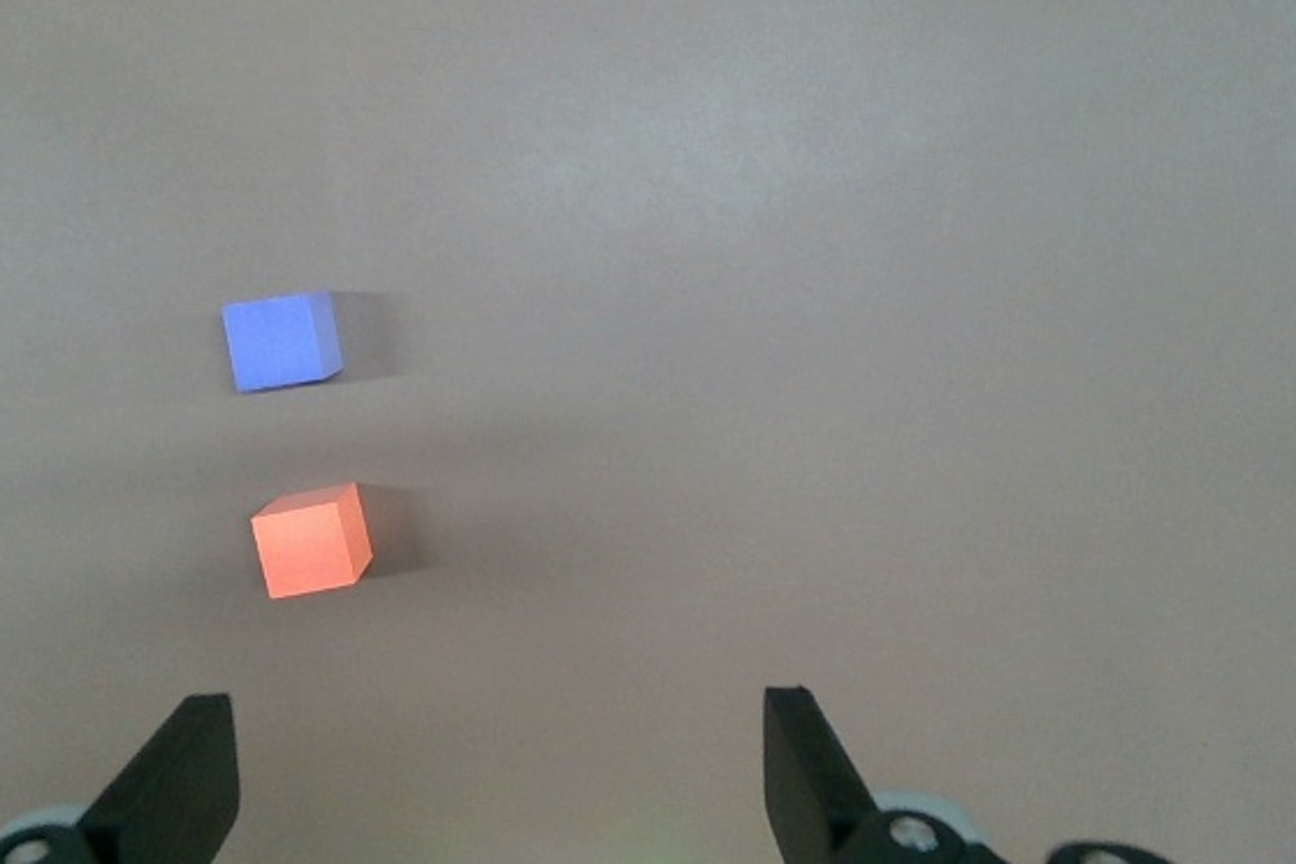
Does the orange block at [314, 547] measure less than 2 in in width? (Y/N) -> N
To reach the blue block at [284, 339], which vertical direction in the picture must the orange block at [314, 547] travel? -> up
Is the blue block at [284, 339] wider than 1 in in width? (Y/N) -> Y
